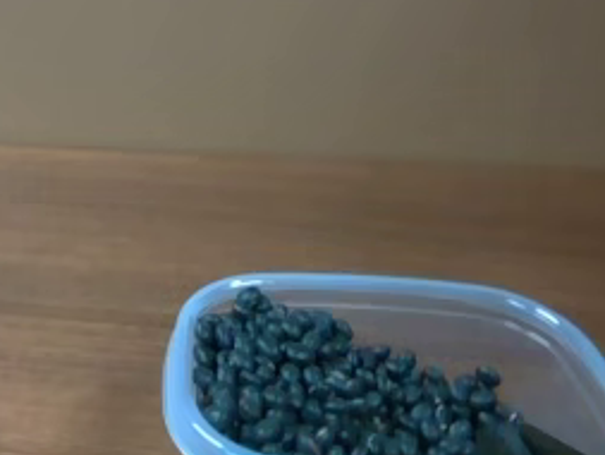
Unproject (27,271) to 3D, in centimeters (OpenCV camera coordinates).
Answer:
(-16.6, 2.8, 45.3)

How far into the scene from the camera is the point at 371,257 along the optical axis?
51.6 centimetres

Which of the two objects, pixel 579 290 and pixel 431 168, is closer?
pixel 579 290

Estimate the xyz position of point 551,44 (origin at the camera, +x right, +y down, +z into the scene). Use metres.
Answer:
(0.178, -0.136, 0.621)

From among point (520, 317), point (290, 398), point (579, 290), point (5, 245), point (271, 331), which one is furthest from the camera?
point (579, 290)

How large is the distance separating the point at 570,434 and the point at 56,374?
0.738 ft

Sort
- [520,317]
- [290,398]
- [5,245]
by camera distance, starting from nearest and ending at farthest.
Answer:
[290,398] < [520,317] < [5,245]

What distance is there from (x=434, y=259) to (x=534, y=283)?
2.26 inches

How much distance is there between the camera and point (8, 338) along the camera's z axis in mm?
397

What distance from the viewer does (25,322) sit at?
0.411 meters

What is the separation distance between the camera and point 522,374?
1.152 feet

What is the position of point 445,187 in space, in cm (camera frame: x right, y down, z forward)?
(10.2, -3.0, 61.7)

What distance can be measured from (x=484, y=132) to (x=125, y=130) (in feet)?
0.923

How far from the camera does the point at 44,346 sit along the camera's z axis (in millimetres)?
395

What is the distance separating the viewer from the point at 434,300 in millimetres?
352

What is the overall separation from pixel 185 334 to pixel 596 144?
461 millimetres

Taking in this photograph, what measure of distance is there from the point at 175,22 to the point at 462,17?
210 mm

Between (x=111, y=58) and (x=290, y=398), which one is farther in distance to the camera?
(x=111, y=58)

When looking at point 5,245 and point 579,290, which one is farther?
point 579,290

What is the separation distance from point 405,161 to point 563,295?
0.620 ft

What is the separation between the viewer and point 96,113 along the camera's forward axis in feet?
1.986

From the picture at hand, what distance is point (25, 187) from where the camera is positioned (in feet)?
1.787

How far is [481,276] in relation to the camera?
1.679 ft
